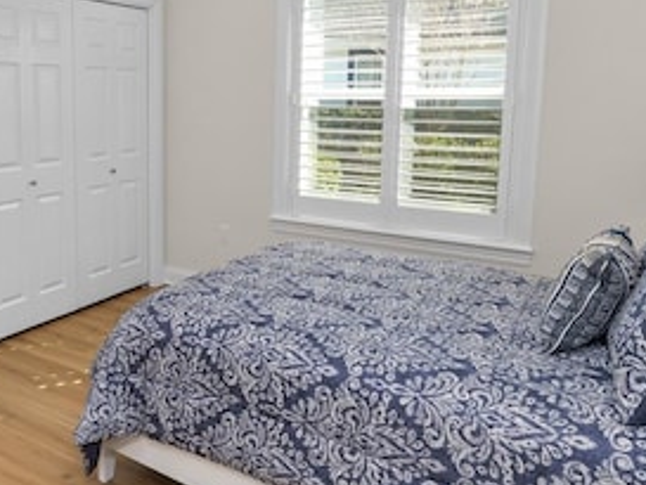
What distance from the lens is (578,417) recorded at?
1.71m

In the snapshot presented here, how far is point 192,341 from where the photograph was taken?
2.00 m

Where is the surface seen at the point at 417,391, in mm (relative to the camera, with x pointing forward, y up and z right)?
(1786, -371, 217)

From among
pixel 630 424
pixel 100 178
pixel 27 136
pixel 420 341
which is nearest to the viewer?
pixel 630 424

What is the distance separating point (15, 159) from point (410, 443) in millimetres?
2509

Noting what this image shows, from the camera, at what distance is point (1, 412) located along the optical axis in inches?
102

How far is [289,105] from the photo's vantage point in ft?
12.7

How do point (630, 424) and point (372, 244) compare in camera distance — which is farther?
point (372, 244)

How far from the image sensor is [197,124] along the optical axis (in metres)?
4.12

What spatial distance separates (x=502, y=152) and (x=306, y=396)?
2.09 m

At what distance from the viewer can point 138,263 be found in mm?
4295

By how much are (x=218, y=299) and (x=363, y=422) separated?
69 centimetres

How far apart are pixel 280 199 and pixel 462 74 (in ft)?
4.15

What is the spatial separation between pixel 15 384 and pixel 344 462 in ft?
5.98

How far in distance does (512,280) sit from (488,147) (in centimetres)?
94

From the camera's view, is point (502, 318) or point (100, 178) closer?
point (502, 318)

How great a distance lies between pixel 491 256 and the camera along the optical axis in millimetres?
3613

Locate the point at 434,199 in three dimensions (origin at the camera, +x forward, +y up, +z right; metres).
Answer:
(3.68, 0.25, 0.56)

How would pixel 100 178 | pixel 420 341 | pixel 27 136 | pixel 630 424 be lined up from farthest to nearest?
pixel 100 178 → pixel 27 136 → pixel 420 341 → pixel 630 424

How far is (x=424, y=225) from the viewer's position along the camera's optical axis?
12.2 ft

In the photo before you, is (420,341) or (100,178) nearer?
(420,341)

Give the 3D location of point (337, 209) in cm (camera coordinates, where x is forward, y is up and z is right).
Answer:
(390, 21, 5)

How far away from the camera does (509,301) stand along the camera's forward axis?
2528 mm
